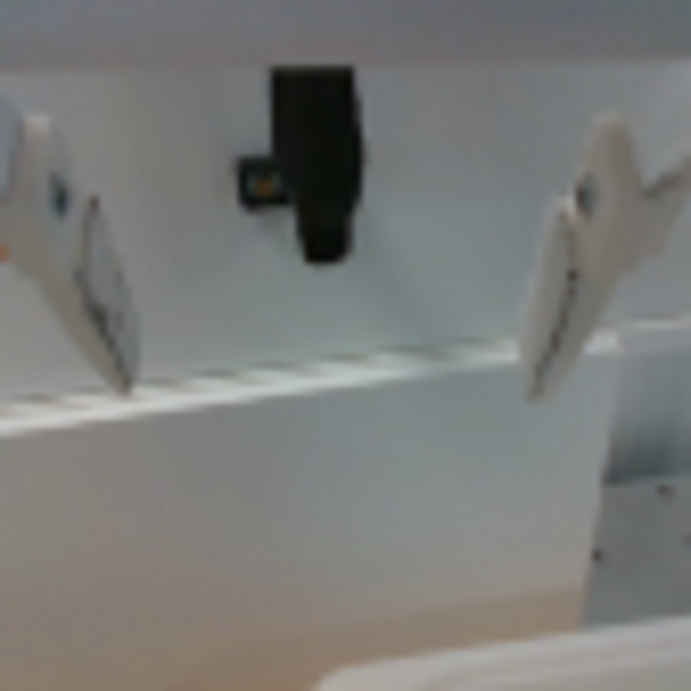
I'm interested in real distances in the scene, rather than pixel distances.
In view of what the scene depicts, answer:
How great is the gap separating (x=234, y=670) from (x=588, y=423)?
254mm

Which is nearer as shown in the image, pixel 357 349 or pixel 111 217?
pixel 111 217

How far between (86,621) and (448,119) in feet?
1.065

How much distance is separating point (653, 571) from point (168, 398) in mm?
610

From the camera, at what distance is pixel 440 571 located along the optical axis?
49.5cm

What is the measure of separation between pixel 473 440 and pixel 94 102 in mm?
240

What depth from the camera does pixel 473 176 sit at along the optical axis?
374 millimetres

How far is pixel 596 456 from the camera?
46.3 centimetres

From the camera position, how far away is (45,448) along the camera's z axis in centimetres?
40.0

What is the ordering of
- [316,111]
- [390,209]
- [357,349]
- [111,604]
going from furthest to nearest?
[111,604], [357,349], [390,209], [316,111]

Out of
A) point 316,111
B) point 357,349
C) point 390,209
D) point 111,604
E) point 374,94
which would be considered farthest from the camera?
point 111,604

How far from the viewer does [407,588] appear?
49.9 cm

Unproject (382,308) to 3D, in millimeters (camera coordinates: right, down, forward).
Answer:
(13, -18, 405)

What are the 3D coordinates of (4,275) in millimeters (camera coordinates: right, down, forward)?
(-146, -30, 365)

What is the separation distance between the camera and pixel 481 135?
0.364m

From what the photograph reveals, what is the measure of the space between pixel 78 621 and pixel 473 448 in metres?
0.231

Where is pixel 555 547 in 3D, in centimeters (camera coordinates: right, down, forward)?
(11.6, 11.5, 49.9)

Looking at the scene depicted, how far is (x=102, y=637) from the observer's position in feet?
1.579

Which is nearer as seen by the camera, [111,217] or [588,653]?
[111,217]

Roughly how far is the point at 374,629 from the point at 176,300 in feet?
0.808

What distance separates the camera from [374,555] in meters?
0.479

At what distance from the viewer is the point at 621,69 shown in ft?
1.178

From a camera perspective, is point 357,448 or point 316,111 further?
point 357,448
